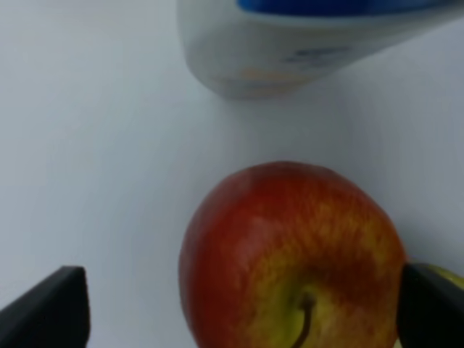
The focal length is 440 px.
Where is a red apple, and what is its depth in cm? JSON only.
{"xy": [289, 254], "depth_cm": 12.6}
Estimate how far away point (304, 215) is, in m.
0.127
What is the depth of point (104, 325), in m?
0.196
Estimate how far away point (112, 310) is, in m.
0.195
